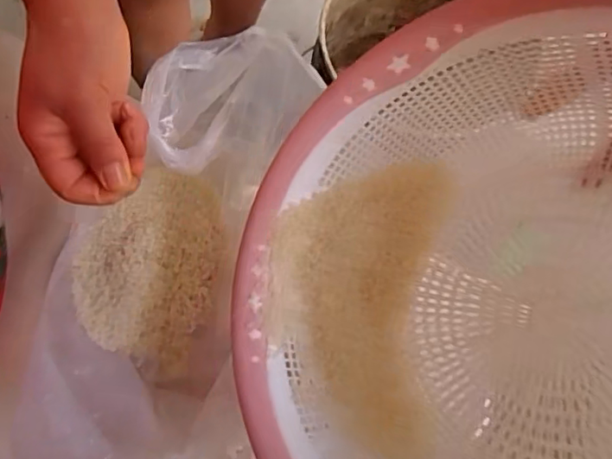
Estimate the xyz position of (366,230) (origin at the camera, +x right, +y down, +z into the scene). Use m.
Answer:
(0.035, 0.000, 0.357)

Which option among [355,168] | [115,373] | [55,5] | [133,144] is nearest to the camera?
[55,5]

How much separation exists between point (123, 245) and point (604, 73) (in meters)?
0.318

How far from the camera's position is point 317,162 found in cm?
34.0

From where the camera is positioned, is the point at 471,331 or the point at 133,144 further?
the point at 471,331

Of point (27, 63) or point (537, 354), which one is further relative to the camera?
point (537, 354)

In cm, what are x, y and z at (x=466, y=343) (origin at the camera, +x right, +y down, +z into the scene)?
(9.1, 6.7, 35.5)

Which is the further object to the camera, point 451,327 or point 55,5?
point 451,327

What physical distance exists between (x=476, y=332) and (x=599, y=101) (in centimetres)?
14.1

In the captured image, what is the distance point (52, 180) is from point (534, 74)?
27.8 centimetres

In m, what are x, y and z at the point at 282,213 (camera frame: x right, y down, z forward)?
(-0.016, -0.010, 0.339)

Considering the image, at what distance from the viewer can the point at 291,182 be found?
13.31 inches

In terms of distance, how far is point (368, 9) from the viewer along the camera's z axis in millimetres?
962

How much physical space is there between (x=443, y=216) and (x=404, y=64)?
0.104m

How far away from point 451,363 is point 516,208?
0.325ft

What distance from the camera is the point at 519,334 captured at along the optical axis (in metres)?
0.338

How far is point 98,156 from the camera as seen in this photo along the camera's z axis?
0.298 metres

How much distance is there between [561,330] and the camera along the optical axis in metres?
0.326

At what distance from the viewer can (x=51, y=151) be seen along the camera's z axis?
0.976 ft

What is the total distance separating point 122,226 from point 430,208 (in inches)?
8.93

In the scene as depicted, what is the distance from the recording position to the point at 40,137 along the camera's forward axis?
293mm

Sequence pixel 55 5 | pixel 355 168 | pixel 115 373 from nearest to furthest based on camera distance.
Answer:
pixel 55 5 → pixel 355 168 → pixel 115 373

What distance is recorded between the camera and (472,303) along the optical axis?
35.6cm
